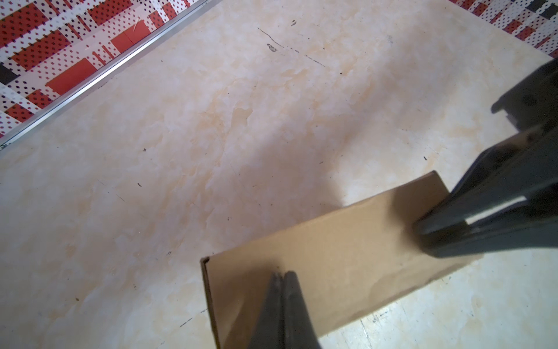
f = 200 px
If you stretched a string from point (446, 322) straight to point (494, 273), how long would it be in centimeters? 9.6 cm
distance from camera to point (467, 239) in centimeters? 8.9 cm
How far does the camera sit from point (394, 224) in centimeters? 11.1 cm
